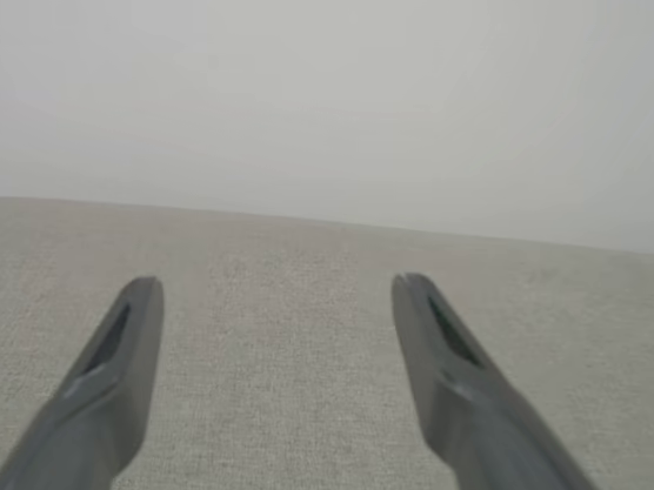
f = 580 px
> What is the depth value of pixel (347, 369)?
0.344 metres.
> What is the depth value of pixel (446, 257)?
0.495 metres.
> What is the depth value of pixel (421, 62)?
0.663 metres.
> What is the depth value of pixel (107, 115)?
0.640 metres.
> What is the depth value of pixel (348, 176)?
0.722 metres.
